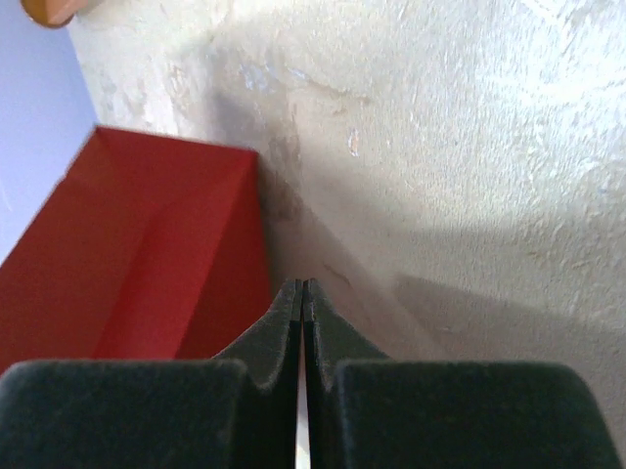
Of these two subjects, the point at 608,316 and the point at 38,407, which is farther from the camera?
the point at 608,316

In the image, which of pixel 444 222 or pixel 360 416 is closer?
pixel 360 416

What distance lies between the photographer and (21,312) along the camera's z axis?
0.17m

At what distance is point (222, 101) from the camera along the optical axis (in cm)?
21.4

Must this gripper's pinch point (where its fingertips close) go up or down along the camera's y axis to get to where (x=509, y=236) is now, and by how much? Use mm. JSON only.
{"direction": "up", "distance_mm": 17}

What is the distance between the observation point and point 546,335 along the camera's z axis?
0.371 feet

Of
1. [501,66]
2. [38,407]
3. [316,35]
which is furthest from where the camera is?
[316,35]

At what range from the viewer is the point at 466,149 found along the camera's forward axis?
113mm

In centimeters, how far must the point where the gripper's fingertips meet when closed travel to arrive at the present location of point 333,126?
5.8

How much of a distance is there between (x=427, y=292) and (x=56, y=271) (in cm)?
15.6

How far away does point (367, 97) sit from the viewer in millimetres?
134

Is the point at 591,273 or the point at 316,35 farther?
the point at 316,35

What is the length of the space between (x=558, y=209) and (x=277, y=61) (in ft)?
0.38

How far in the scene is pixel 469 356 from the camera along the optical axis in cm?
13.9

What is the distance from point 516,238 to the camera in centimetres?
11.0

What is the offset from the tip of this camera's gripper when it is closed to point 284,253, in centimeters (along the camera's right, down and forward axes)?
(-1.1, -0.8, 6.9)

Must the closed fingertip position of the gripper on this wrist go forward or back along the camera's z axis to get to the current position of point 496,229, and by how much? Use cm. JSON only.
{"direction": "back", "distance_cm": 3.6}

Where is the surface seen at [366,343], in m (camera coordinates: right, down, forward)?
(0.011, 0.022, 0.086)

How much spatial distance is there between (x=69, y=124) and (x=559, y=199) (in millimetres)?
541

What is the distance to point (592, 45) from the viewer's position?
82mm

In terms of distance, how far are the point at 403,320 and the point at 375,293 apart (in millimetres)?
16

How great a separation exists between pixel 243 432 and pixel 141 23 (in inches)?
11.44

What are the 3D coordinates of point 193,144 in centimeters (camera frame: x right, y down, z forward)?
(-5.9, -4.4, 20.6)

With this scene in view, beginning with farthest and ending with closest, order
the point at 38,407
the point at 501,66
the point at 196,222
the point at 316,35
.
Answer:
the point at 196,222, the point at 316,35, the point at 501,66, the point at 38,407

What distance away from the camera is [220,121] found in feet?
0.73

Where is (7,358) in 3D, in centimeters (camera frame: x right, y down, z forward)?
(-12.1, 4.9, 16.2)
